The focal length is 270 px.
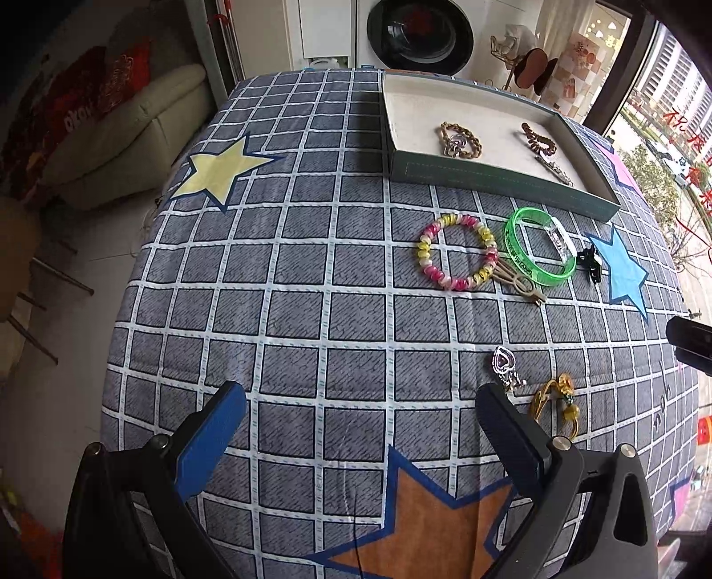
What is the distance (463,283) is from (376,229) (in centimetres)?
7.8

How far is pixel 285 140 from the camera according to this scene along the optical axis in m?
0.258

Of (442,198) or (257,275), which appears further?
(442,198)

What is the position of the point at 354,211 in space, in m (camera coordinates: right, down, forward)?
(-0.004, -0.077, 0.218)

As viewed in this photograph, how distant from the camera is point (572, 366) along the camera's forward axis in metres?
0.169

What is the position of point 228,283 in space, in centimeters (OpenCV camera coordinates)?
(-9.9, -1.6, 19.3)

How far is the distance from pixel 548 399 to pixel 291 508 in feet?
0.644

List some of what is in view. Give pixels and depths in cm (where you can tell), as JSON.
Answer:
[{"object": "brown coil hair tie", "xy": [539, 138]}, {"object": "pink-yellow coil bracelet", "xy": [458, 251]}, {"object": "heart charm", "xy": [505, 363], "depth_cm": 17.0}, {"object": "yellow sunflower cord bracelet", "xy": [556, 403]}, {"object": "beige clip", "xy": [518, 283], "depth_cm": 19.2}, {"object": "washing machine", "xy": [418, 31]}]

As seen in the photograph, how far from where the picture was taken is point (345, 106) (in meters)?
0.289

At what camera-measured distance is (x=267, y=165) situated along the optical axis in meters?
0.243

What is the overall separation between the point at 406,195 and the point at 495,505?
257 mm

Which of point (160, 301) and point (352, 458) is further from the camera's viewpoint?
point (160, 301)

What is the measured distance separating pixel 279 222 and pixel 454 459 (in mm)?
220

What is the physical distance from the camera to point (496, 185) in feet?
0.719

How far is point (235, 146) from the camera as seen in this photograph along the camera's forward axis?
0.848 ft

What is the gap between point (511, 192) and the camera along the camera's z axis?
22.5 centimetres

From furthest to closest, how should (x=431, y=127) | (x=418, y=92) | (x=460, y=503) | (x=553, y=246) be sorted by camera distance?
(x=418, y=92)
(x=431, y=127)
(x=553, y=246)
(x=460, y=503)

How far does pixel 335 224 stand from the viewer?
8.36 inches
